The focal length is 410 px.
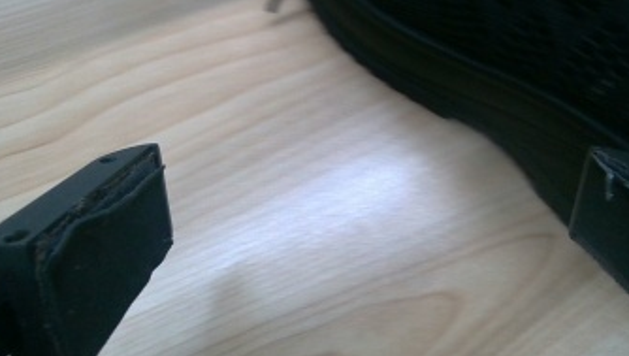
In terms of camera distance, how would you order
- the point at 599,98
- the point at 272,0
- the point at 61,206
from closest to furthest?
the point at 61,206
the point at 599,98
the point at 272,0

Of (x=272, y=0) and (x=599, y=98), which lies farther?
(x=272, y=0)

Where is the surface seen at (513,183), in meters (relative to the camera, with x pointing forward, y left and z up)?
(0.138, -0.070, -0.002)

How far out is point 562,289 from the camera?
122 millimetres

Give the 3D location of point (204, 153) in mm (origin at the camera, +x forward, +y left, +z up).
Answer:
(146, 38, 9)

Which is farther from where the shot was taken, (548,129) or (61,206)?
(548,129)

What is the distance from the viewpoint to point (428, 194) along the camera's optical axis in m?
0.137

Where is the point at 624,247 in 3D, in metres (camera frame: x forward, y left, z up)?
(0.071, -0.057, -0.013)

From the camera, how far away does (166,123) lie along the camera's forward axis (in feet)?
0.497

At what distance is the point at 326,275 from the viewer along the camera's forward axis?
0.415 feet

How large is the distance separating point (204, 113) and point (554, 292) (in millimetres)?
133

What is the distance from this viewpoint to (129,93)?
15.7cm

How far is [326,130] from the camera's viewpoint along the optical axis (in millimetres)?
149

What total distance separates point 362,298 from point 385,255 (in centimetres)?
1.5

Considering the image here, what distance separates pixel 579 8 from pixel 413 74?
0.188 ft

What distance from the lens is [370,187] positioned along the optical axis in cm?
13.9

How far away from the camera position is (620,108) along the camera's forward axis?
0.096 m

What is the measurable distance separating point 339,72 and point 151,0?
89 millimetres

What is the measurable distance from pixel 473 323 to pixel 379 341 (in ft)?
0.094

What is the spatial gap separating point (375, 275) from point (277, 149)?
5.5 cm

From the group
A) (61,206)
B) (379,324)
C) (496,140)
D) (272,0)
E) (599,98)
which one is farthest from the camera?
(272,0)

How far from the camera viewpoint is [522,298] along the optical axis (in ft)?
0.398

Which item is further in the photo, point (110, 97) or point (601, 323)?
point (110, 97)
